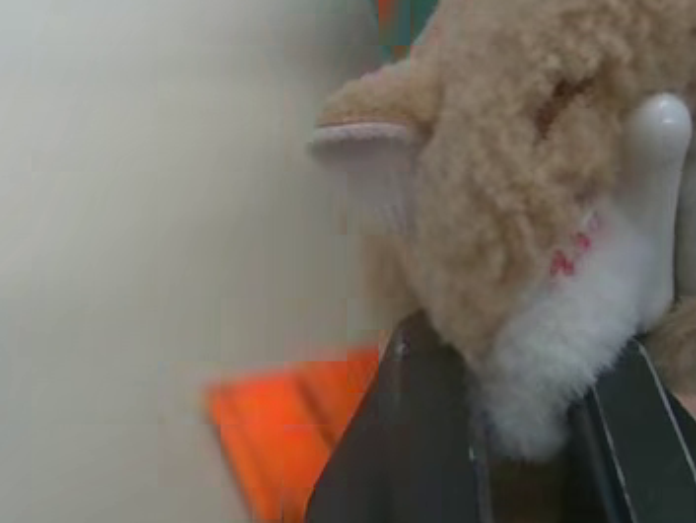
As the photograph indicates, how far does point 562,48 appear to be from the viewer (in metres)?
0.07

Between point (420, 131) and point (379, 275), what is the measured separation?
0.02m

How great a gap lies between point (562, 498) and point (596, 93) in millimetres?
38

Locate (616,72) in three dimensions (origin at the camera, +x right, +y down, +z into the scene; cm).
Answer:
(2.5, -1.8, 7.1)

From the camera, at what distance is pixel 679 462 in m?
0.06

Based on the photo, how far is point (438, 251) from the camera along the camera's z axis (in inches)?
2.96

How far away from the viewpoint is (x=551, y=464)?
71 millimetres

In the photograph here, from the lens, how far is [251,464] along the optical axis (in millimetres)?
121

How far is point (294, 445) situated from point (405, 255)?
0.179ft

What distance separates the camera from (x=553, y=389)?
0.228 feet

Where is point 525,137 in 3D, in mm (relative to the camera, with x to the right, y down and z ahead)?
(17, -12, 72)

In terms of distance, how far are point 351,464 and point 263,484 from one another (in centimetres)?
5.5

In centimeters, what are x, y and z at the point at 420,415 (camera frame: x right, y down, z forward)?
(0.7, 1.4, 6.9)

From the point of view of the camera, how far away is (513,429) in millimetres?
71

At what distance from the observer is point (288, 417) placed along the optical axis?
0.414 feet

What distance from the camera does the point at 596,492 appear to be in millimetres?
63
